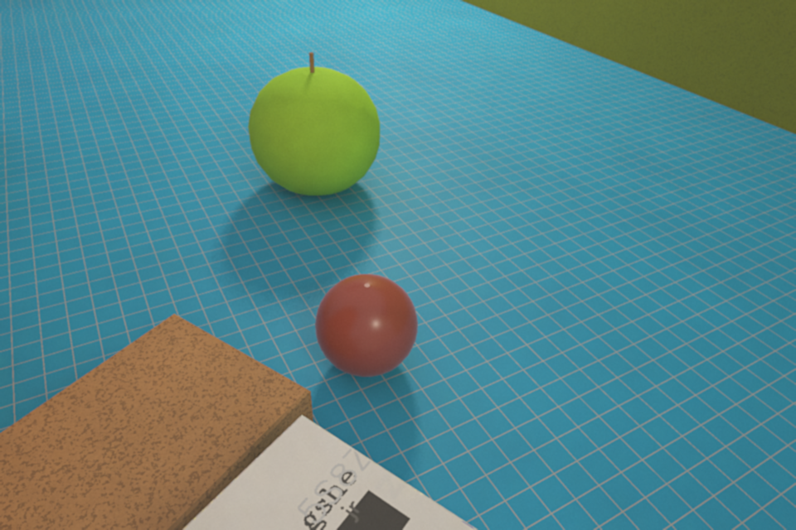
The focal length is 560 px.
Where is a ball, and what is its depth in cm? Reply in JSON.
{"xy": [366, 325], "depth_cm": 20.0}
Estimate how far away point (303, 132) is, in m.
0.29
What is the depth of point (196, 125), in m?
0.41
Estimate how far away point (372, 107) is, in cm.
31.3
